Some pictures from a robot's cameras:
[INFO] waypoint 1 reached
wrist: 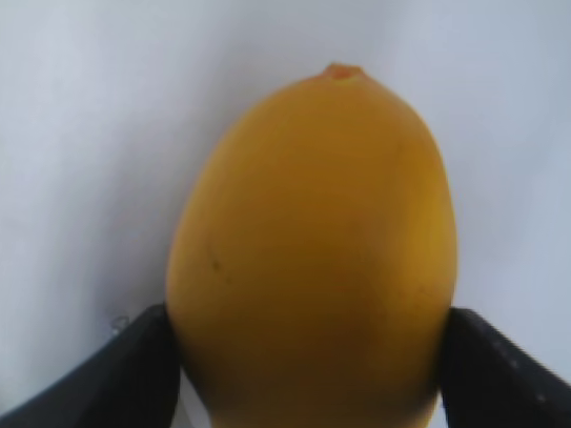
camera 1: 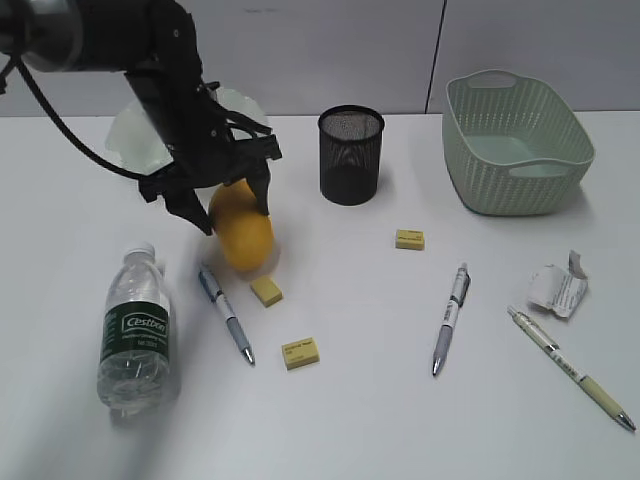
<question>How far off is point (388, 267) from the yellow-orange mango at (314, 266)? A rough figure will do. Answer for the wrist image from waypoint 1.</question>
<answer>13 mm</answer>
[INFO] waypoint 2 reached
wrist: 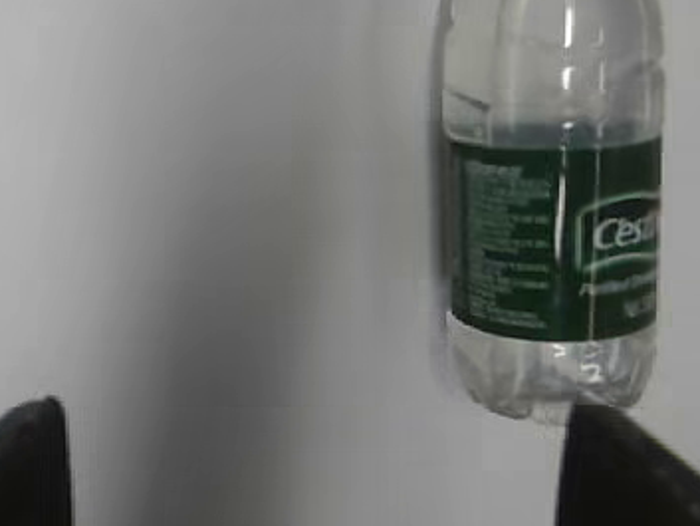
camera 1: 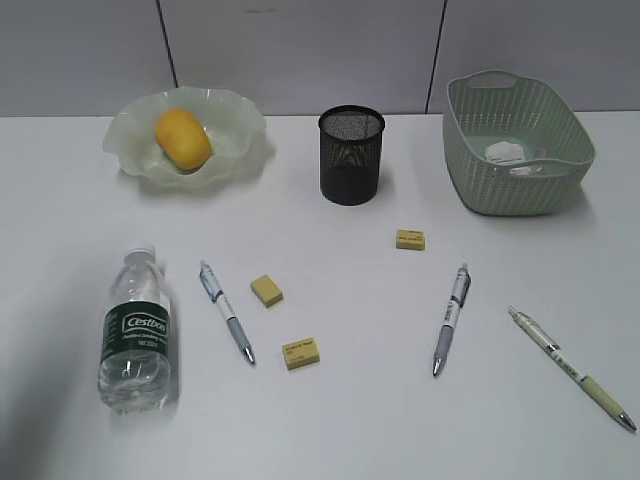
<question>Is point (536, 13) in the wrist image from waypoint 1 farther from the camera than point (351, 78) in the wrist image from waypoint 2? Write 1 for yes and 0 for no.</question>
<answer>0</answer>
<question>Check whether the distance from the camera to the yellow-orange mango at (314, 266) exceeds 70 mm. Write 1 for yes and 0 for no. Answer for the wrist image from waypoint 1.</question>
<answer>1</answer>
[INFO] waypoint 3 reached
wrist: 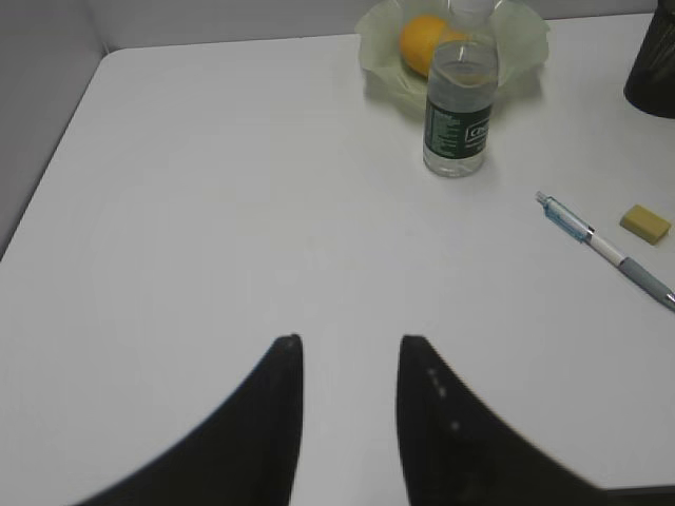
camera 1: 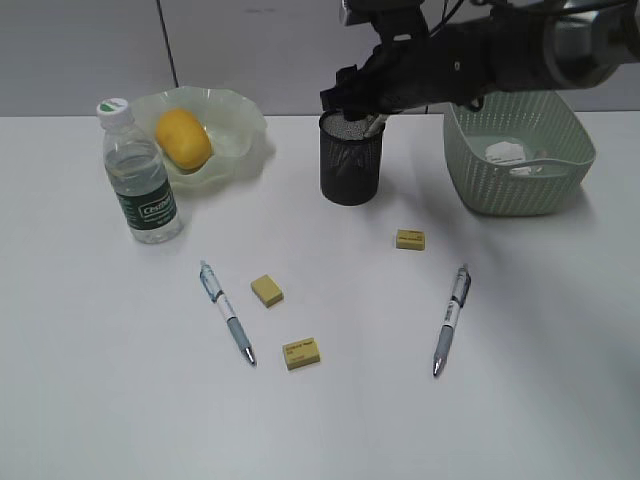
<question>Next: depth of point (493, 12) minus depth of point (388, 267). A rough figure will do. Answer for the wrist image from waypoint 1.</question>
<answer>59 mm</answer>
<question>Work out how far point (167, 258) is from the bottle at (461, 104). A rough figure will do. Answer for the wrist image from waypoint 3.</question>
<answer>285 mm</answer>
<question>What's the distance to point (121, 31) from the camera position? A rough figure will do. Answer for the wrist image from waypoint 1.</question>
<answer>136 mm</answer>
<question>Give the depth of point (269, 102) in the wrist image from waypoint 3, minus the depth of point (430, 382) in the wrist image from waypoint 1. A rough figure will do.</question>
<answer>489 mm</answer>
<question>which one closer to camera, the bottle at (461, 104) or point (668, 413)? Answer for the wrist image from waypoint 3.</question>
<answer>point (668, 413)</answer>
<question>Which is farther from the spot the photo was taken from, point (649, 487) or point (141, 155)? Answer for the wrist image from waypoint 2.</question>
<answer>point (141, 155)</answer>
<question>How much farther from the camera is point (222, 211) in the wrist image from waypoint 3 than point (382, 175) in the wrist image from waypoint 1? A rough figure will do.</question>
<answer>394 mm</answer>
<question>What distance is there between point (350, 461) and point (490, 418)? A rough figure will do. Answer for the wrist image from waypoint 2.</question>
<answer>50 mm</answer>
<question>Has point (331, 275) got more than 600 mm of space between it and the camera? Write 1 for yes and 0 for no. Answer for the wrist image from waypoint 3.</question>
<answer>0</answer>
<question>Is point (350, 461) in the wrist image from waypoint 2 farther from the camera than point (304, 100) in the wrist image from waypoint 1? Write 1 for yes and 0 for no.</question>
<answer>1</answer>
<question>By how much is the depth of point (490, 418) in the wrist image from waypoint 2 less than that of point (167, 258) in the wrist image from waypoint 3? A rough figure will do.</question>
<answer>119 mm</answer>
